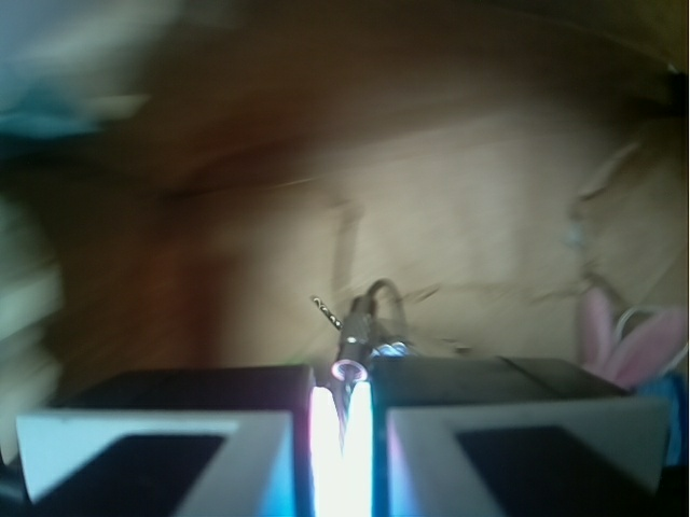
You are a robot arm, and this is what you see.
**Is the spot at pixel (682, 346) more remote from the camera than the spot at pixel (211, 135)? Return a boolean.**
False

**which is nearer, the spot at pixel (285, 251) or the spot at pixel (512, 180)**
The spot at pixel (512, 180)

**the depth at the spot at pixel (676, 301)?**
125 millimetres

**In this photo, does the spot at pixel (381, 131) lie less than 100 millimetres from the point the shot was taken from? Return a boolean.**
False

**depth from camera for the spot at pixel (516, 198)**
146 millimetres

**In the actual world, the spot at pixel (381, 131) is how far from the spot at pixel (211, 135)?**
75 millimetres

